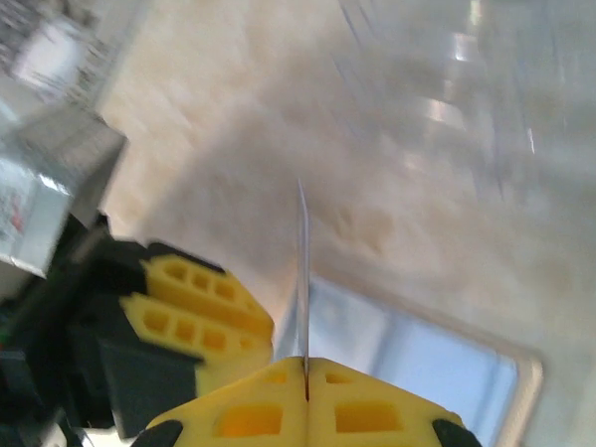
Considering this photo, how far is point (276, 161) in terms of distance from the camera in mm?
311

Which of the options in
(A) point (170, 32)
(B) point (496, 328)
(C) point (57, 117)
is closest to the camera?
(C) point (57, 117)

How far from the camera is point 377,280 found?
0.242 m

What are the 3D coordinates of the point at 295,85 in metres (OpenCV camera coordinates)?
(-0.002, -0.112, 0.320)

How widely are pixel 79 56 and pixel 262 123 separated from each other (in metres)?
0.284

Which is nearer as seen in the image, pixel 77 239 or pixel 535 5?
pixel 77 239

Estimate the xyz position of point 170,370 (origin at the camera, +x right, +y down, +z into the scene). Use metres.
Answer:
(-0.045, 0.052, 0.137)

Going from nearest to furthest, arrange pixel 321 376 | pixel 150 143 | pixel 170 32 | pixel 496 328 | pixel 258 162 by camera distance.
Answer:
pixel 321 376
pixel 496 328
pixel 258 162
pixel 150 143
pixel 170 32

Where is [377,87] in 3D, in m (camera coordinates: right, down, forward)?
(0.056, -0.096, 0.277)

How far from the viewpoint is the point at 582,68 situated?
210mm

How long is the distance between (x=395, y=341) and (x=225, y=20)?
1.126 ft

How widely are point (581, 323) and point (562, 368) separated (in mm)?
23

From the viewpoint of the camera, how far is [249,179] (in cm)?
32.1

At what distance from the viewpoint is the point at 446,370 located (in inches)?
8.11

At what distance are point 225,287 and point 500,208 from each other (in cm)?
15.5

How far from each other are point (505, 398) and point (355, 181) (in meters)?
0.154

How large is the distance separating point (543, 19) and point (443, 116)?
7.6 cm

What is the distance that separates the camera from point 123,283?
167 millimetres

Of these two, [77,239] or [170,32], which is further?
[170,32]

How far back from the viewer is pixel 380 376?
0.725ft

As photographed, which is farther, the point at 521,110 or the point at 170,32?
the point at 170,32

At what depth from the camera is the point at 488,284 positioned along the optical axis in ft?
0.684

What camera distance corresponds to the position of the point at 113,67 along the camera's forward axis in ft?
1.600
